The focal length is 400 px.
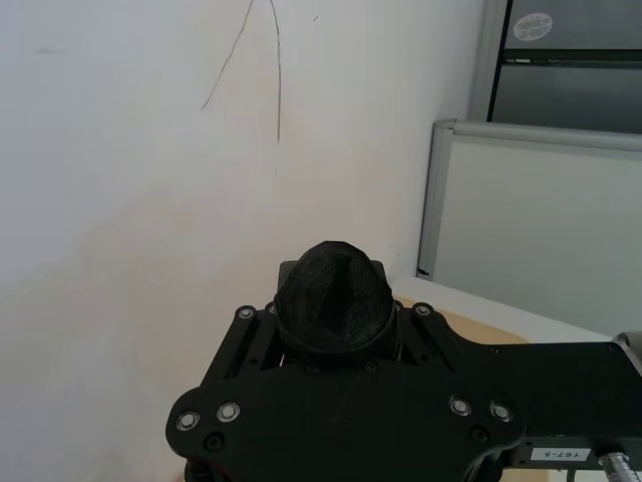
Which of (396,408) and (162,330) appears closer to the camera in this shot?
(396,408)

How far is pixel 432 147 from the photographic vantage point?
71.1cm

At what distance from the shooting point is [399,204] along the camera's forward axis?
2.030ft

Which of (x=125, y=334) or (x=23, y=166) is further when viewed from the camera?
(x=125, y=334)

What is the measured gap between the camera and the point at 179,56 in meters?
0.21

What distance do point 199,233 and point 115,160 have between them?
0.247 ft

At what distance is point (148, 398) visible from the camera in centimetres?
25.2

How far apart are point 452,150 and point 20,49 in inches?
25.88

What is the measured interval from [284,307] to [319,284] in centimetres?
1.4

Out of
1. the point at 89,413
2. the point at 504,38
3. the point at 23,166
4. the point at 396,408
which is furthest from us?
the point at 504,38

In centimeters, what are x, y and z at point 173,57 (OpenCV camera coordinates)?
(-7.9, -9.4, 20.8)

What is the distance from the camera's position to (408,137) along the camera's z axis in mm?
586

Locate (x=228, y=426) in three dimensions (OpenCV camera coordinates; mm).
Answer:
(-24, 48, 99)

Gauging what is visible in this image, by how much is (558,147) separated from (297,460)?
680mm

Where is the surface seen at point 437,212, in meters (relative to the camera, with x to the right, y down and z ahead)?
(0.219, -0.043, 0.751)

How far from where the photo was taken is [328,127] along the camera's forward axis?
1.216ft

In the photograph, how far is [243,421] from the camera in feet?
0.33

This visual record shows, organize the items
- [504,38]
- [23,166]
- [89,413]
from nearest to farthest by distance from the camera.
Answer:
[23,166] < [89,413] < [504,38]

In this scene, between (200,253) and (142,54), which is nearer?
(142,54)

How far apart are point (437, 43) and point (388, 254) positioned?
0.33 m

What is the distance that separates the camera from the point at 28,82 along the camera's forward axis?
6.08 inches

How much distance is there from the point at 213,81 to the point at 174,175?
6.1 cm

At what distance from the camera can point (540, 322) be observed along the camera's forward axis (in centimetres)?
59.8
